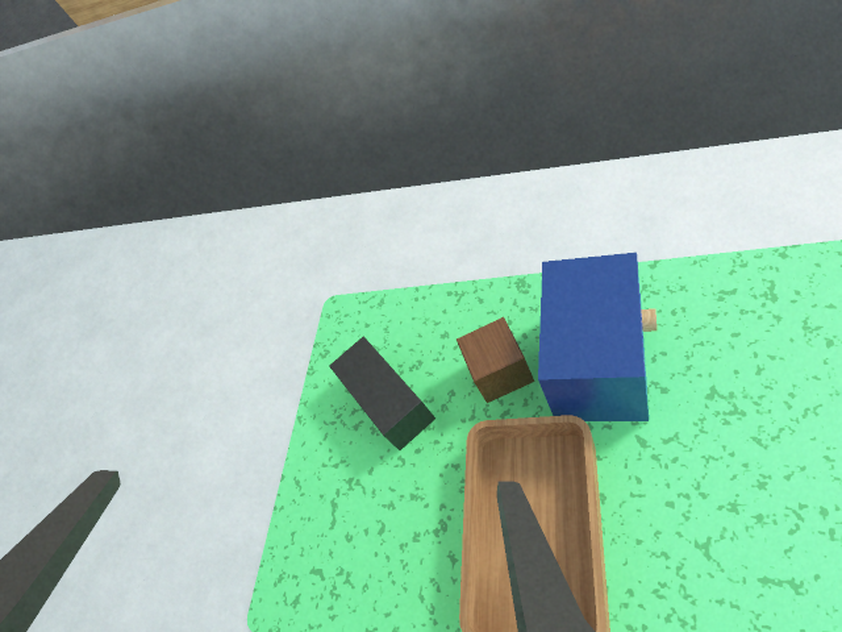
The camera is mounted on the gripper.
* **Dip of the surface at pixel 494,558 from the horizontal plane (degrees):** 0
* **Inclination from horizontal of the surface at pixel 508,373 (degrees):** 89
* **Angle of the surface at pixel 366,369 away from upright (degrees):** 90
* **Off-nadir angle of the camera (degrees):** 39
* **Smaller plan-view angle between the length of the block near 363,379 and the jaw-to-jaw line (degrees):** 52
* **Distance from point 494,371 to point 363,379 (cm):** 12.4
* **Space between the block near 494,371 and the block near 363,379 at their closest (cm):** 4.8
